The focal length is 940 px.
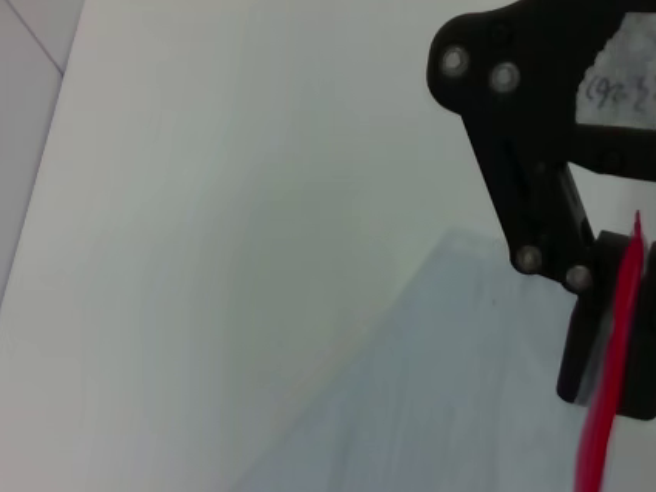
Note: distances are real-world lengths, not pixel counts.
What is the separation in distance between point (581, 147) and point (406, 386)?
24.5 centimetres

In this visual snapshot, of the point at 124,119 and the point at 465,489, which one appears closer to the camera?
the point at 465,489

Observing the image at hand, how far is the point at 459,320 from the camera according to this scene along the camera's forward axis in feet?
1.303

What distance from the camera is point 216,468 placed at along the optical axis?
1.310 ft

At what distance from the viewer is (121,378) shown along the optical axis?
1.484 feet

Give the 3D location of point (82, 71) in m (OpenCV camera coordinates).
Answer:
(-0.167, -0.119, 0.637)

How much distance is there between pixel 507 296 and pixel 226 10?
0.310 metres

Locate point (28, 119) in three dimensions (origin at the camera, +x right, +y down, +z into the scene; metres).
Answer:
(-0.190, -0.081, 0.592)

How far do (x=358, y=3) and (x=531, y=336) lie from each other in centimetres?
25.9

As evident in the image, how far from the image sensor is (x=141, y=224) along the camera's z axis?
516mm

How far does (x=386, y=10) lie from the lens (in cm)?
54.3

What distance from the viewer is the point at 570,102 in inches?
5.99

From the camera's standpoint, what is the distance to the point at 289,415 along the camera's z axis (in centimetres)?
40.1

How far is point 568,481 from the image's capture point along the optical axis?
0.339 meters

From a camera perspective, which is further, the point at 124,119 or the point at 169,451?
the point at 124,119

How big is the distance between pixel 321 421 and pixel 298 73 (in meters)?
0.228

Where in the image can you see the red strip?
[595,486]

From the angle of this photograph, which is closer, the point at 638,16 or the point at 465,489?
the point at 638,16
